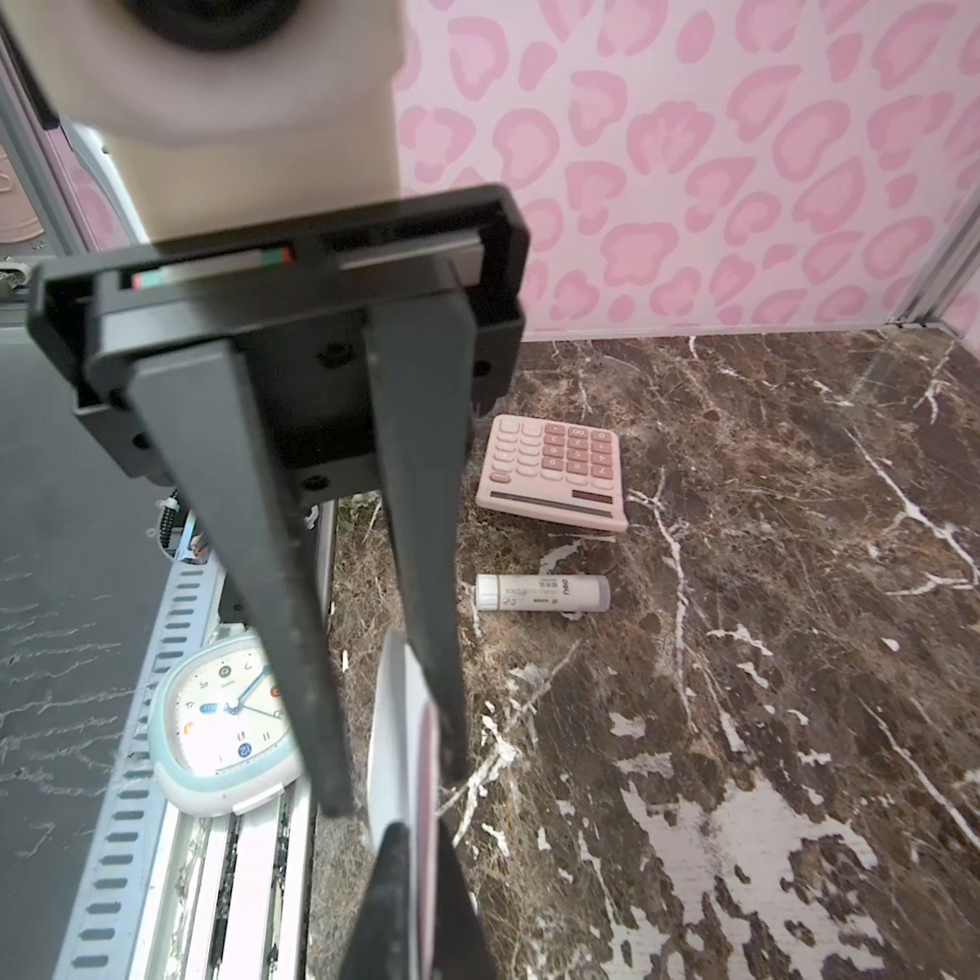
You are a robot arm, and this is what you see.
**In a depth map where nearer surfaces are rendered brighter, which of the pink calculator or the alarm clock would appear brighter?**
The alarm clock.

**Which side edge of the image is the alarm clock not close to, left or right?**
Right.

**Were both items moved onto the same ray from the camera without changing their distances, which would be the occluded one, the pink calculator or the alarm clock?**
The pink calculator.

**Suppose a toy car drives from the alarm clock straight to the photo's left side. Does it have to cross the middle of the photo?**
No.

